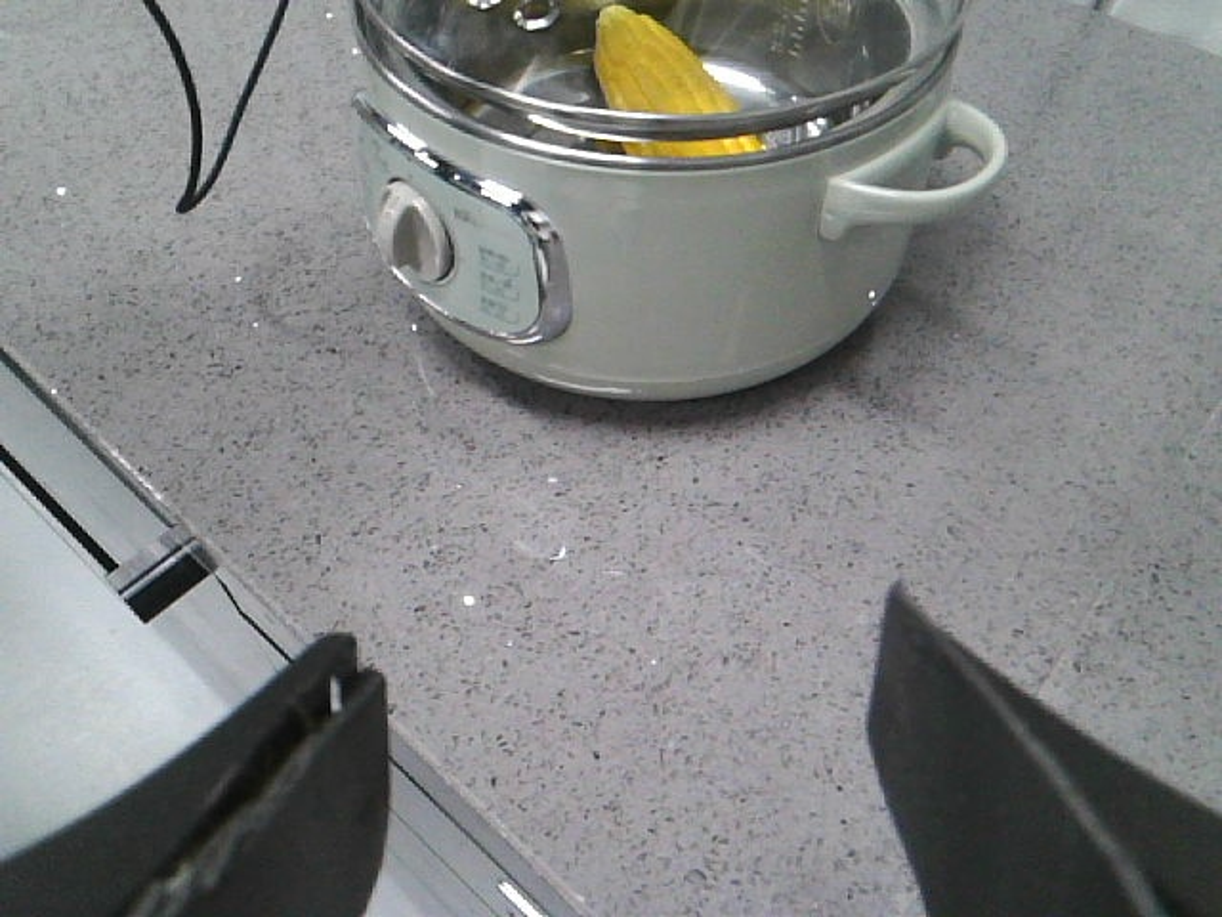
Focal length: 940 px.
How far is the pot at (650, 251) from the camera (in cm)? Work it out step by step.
Actual span ≈ 22.5 cm
Edge pixels: (365, 200), (972, 200)
Span in the image = 972 − 365 = 607 px
Depth = focal length × actual span ÷ span in the image = 940 × 22.5 ÷ 607 = 34.8 cm
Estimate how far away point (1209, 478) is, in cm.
39.6
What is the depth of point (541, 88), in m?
0.48
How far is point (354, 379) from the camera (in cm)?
42.4
